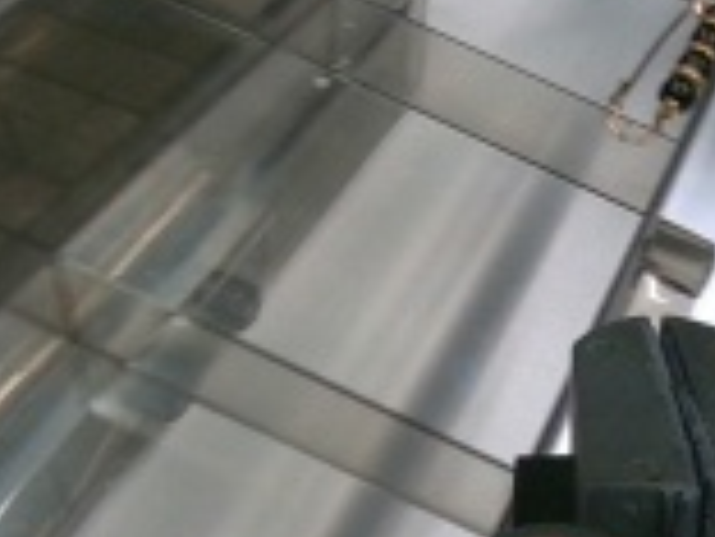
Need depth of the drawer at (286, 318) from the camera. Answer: ~24.0 centimetres
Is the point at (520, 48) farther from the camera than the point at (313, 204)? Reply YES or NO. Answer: YES
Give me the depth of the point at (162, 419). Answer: ~21.9 centimetres
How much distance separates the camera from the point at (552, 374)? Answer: ~23.1 centimetres
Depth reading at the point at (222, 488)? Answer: ~21.0 centimetres
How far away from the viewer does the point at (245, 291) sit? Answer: ~24.3 centimetres
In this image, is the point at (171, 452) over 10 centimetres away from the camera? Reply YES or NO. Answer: YES
